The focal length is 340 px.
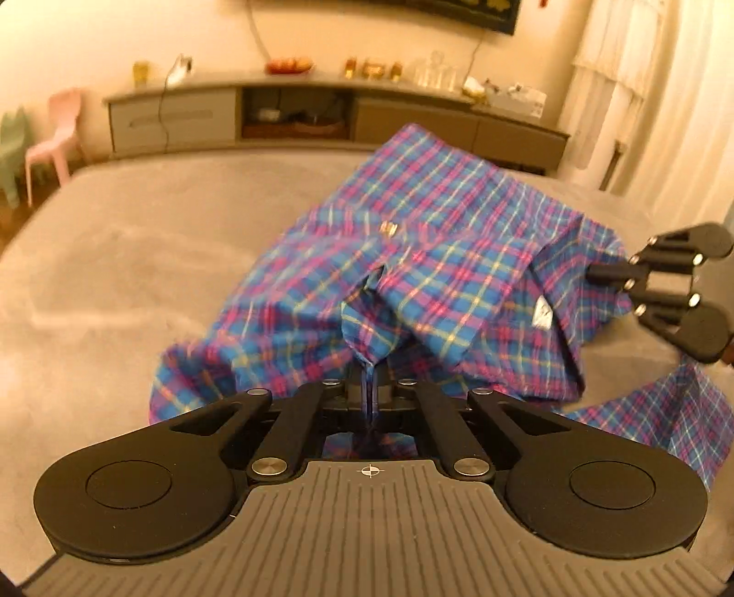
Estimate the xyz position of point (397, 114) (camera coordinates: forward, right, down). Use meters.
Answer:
(1.338, 0.104, -0.760)

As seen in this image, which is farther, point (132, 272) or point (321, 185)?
point (321, 185)

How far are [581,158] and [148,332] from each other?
81.46 inches

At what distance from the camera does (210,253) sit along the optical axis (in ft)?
0.955

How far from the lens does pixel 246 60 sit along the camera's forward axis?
1.313 meters

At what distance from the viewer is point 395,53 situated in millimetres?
1440

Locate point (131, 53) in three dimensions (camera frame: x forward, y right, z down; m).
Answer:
(1.066, -1.204, -1.192)

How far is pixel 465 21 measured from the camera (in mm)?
1279

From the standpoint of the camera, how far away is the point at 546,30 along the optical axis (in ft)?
4.478

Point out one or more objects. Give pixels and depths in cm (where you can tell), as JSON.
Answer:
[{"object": "rumpled blue-and-pink plaid cotton shirt", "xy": [440, 275]}, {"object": "pink chair", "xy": [64, 126]}, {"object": "green chair", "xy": [9, 147]}, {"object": "cream wall", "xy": [114, 36]}, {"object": "long low cabinet", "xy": [320, 115], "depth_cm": 151.7}]

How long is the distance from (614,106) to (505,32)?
712 mm

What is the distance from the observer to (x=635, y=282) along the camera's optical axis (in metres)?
0.209

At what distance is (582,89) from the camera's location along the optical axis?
1402 mm

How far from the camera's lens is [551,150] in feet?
5.131

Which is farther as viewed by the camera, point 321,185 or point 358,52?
point 358,52

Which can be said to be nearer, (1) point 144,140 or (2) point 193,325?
(2) point 193,325

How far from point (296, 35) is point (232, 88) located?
48.4cm

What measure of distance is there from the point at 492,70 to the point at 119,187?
1901mm
